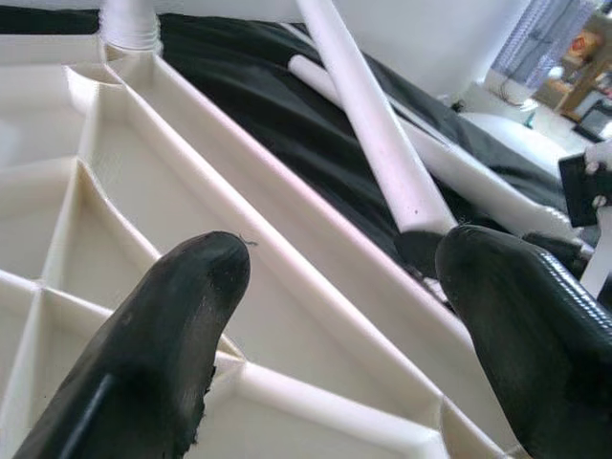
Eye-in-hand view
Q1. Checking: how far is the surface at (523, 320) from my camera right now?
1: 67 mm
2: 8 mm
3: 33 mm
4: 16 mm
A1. 1

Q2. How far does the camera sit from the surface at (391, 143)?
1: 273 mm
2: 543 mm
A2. 1

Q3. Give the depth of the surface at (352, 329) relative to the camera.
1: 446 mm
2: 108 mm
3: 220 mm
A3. 3

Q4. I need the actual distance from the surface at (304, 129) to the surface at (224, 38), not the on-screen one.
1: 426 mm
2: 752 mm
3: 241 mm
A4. 3

